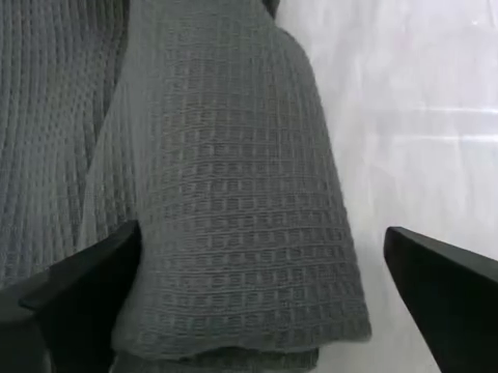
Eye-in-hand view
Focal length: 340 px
### Can you tell me the distance from the gripper's fingers to the cloth seen at (35, 108)? Tell me briefly.
Around 11.9 centimeters, I'd say.

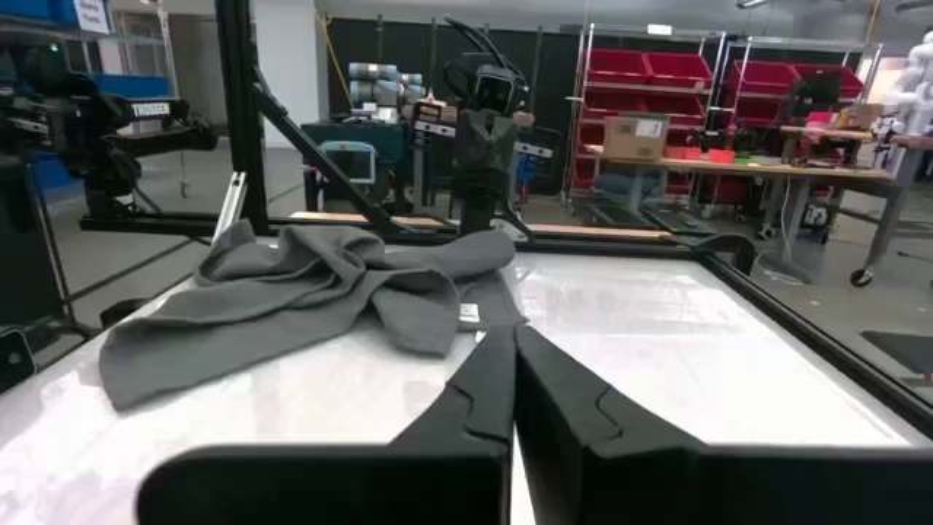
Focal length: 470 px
### Can you tell me the distance from the gripper's fingers to the cloth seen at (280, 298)? Tell me briefly.
Around 44.6 centimeters, I'd say.

